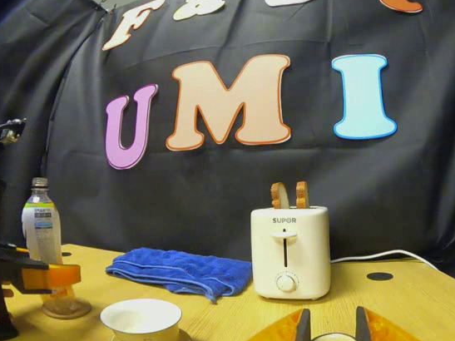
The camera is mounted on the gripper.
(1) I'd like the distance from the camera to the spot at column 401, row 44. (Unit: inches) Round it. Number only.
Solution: 26
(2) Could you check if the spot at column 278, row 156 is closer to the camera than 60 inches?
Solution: yes
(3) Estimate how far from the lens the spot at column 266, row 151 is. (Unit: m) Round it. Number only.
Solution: 0.78
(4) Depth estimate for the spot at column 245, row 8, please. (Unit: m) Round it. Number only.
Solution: 0.89
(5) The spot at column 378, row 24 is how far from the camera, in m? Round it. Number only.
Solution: 0.70
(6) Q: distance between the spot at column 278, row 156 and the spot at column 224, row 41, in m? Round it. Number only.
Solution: 0.53
